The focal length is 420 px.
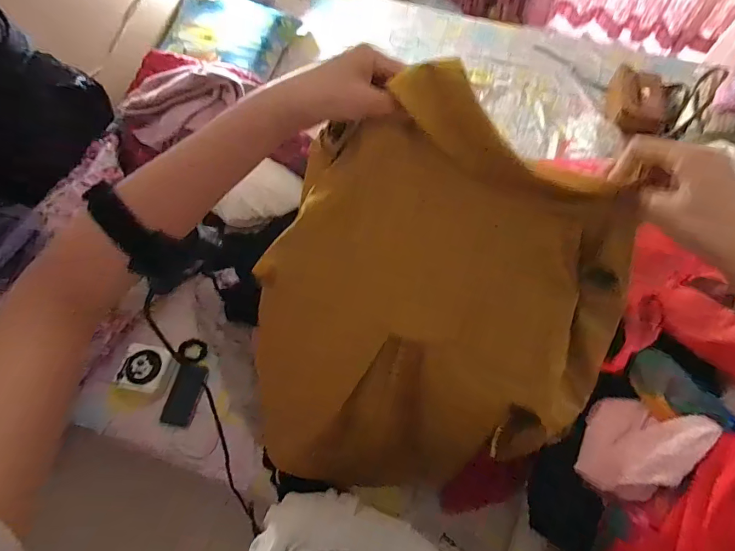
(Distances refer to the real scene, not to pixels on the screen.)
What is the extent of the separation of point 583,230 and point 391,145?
19.9 cm

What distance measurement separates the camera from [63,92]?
1.109 m

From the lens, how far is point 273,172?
1.125m

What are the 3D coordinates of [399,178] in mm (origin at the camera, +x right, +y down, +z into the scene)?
(31, -95, 409)

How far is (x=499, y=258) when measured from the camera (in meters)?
0.450

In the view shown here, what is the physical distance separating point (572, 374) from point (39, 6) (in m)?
1.500

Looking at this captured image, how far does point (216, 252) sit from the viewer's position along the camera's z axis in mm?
1141

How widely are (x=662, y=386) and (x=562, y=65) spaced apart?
1299mm

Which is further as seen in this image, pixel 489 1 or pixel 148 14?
pixel 489 1

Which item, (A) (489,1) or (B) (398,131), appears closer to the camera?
(B) (398,131)

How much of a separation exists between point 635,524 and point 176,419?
96.1cm

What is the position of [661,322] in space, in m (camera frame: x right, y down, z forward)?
(0.605, 0.097, 0.863)

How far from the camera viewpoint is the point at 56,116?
1.124 m

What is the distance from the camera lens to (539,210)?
40.5 centimetres

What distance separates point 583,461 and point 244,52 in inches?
61.10

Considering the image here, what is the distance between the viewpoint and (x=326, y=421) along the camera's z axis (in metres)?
0.659

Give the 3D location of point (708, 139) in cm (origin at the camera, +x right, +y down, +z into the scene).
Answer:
(100.3, -40.0, 123.4)

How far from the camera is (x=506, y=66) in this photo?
5.137ft

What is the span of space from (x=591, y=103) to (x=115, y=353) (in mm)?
1670

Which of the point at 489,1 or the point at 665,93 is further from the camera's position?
the point at 489,1

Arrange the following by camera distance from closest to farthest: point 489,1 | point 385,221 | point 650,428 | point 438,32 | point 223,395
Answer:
1. point 385,221
2. point 650,428
3. point 223,395
4. point 438,32
5. point 489,1

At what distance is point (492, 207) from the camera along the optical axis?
0.419 meters

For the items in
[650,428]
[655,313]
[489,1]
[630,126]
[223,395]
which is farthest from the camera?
[489,1]
